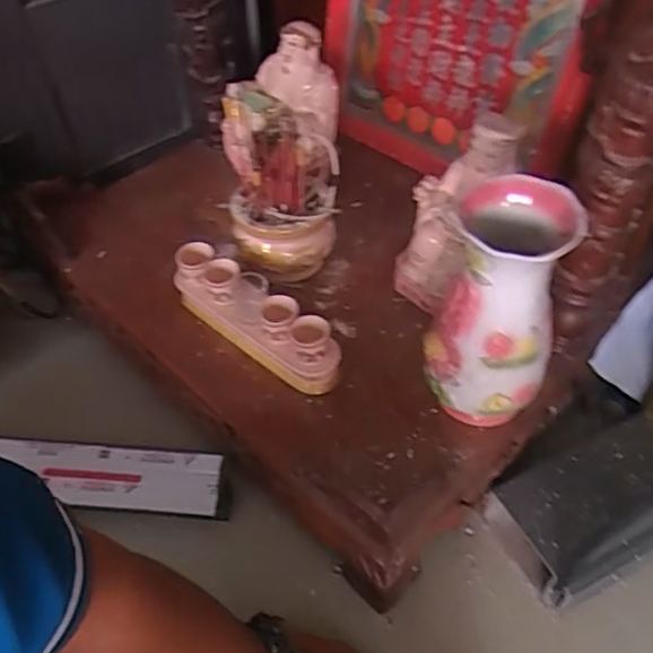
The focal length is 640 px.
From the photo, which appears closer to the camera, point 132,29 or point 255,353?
point 255,353

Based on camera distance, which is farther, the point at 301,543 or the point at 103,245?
the point at 103,245

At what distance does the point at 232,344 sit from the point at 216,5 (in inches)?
18.65

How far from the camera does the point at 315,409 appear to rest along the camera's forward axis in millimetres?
671

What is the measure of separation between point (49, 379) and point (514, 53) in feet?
2.54

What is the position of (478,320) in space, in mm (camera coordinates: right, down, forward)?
(132, -5, 553)

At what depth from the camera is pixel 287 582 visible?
0.68 metres

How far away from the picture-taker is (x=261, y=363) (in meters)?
0.71

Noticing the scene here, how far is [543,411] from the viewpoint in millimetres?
707

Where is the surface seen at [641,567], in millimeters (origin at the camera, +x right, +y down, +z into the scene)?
(329, 252, 665)

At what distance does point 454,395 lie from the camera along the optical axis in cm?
61.6

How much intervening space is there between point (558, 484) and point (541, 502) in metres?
0.03

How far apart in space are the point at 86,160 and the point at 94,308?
30.0cm

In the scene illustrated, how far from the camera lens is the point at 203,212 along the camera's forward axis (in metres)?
0.93

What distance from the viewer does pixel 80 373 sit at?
3.039ft

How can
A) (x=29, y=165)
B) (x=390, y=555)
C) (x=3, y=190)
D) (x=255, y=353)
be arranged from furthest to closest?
(x=29, y=165), (x=3, y=190), (x=255, y=353), (x=390, y=555)

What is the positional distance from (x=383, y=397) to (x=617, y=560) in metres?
0.27

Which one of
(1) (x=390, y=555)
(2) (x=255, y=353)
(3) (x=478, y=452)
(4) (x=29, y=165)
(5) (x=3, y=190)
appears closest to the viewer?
(1) (x=390, y=555)

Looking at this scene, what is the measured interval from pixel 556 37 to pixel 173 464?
2.144 feet

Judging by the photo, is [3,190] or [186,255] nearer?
[186,255]

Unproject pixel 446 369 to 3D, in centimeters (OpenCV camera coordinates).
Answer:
(11.4, 4.1, 60.2)

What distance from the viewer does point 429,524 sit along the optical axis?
0.60 meters

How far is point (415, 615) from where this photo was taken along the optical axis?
642mm
